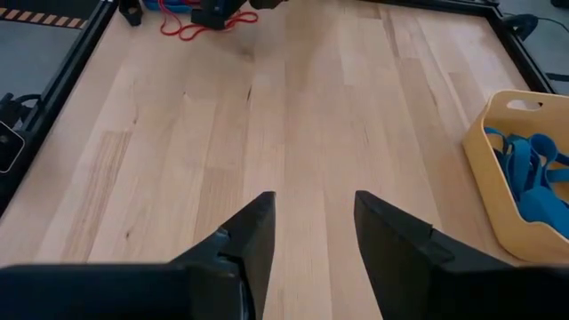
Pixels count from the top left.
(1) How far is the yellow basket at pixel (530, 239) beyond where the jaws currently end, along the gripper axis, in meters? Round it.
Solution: 0.15
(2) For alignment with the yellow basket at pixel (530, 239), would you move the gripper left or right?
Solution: right
